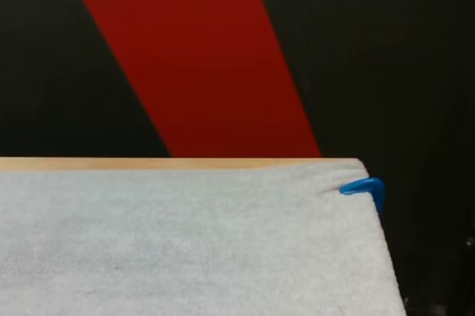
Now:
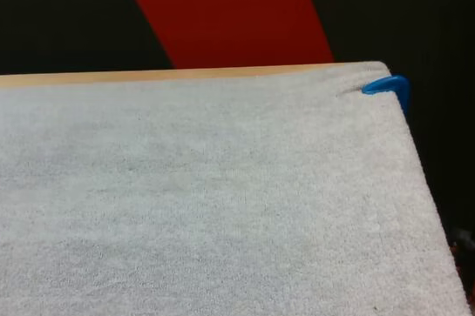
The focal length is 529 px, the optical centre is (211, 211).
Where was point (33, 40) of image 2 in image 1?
[25, 112]
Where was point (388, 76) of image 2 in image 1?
[365, 177]
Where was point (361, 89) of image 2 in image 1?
[339, 189]
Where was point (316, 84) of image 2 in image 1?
[297, 182]
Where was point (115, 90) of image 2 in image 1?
[104, 179]
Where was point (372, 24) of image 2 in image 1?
[350, 111]
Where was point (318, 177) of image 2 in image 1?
[297, 284]
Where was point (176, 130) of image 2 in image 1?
[162, 226]
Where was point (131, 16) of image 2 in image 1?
[121, 94]
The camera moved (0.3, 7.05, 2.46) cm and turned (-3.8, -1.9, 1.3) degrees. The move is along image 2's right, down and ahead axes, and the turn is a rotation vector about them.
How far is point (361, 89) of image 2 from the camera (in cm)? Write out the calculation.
Match in image 1: (339, 189)
Lens distortion: small
With the camera's turn undone = (339, 189) rotated by (3.8, 1.9, -1.3) degrees = (358, 150)
Shift in y = 150 − 89 = 61 px
Pixels from centre = 150 − 211 = -61 px
Depth = (focal length × move down − pixels from centre × move ahead) ÷ shift = (529 × 7.05 − (-61) × 2.46) ÷ 61 = (3729.45 − (-150.06)) ÷ 61 = 3879.51 ÷ 61 = 63.6 cm
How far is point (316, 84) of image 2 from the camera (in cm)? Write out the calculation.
Match in image 1: (297, 182)
Lens distortion: small
With the camera's turn undone = (297, 182) rotated by (3.8, 1.9, -1.3) degrees = (315, 144)
Shift in y = 144 − 84 = 60 px
Pixels from centre = 144 − 211 = -67 px
Depth = (focal length × move down − pixels from centre × move ahead) ÷ shift = (529 × 7.05 − (-67) × 2.46) ÷ 60 = (3729.45 − (-164.82)) ÷ 60 = 3894.27 ÷ 60 = 64.9 cm
